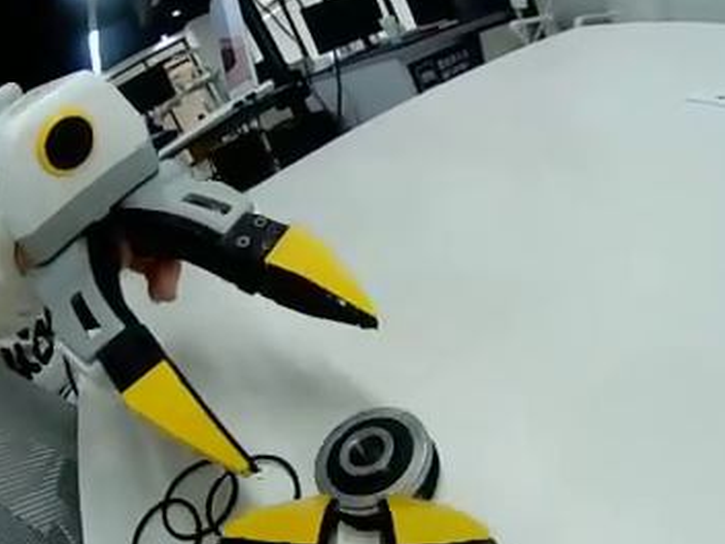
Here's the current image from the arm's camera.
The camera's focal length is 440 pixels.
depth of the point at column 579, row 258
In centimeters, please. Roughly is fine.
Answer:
21
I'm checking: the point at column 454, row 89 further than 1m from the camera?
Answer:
no
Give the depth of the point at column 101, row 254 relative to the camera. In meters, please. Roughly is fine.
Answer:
0.17
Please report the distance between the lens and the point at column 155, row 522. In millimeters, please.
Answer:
163
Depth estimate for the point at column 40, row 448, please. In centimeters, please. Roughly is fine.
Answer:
22
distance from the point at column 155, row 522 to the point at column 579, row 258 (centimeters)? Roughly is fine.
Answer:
25
